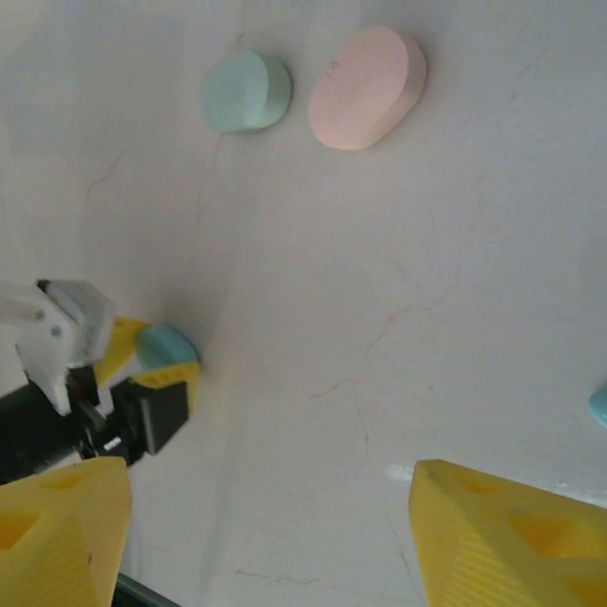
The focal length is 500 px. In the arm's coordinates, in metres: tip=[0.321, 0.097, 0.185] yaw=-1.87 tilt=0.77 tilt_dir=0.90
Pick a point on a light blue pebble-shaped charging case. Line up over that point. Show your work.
Light blue pebble-shaped charging case: pixel (247, 89)
Going straight down, the gripper lands at: (532, 319)
Offset right in the image ≈ -0.148 m
Offset up in the image ≈ 0.111 m
Image right, in the arm's axes = (cos(yaw), sin(yaw)) = (cos(-1.87), sin(-1.87)) = (-0.295, -0.956)
Image up, in the arm's axes = (-sin(yaw), cos(yaw)) = (0.956, -0.295)
Move = offset right × image right + offset up × image up = -0.148 × (-0.295, -0.956) + 0.111 × (0.956, -0.295) = (0.150, 0.109) m
Target = tip + move = (0.321, 0.097) + (0.150, 0.109) = (0.471, 0.206) m
Length of the move = √(0.150² + 0.109²) = 0.185 m
Already lined up (within 0.02 m)? 0.185 ≥ 0.02, so no
